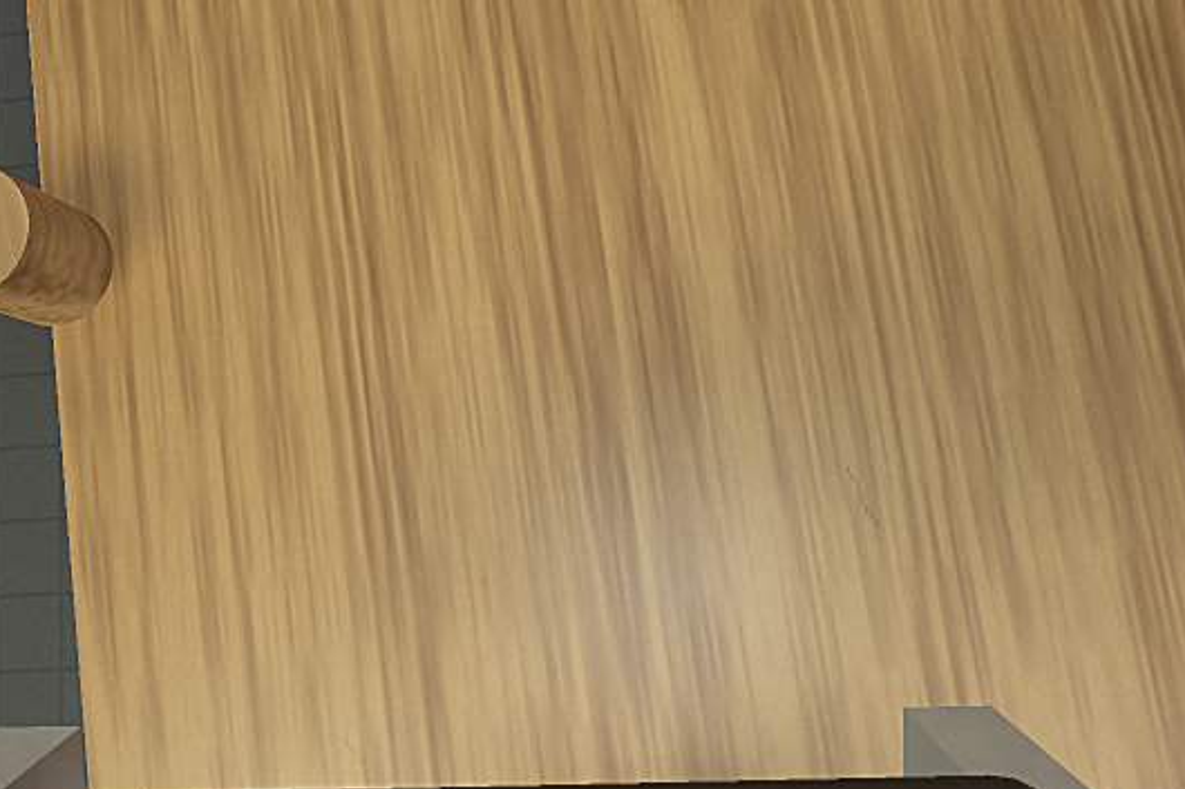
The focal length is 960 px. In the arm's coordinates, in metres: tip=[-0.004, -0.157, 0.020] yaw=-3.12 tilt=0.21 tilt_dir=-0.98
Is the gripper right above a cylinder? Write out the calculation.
Cylinder: at (5, 246)
Going straight down, the gripper lands at: (553, 683)
Offset right in the image: about -0.102 m
Offset up in the image: about 0.088 m
Image right, in the arm's axes = (cos(yaw), sin(yaw)) = (cos(-3.12), sin(-3.12)) = (-1.000, -0.022)
Image up, in the arm's axes = (-sin(yaw), cos(yaw)) = (0.022, -1.000)
Move = offset right * image right + offset up * image up = -0.102 * (-1.000, -0.022) + 0.088 * (0.022, -1.000) = (0.104, -0.086) m
Goal = tip + move = (-0.004, -0.157) + (0.104, -0.086) = (0.100, -0.243) m
Distance to move = sqrt(0.104^2 + (-0.086)^2) = 0.135 m
Lined up (within 0.02 m)? 0.135 >= 0.02, so no
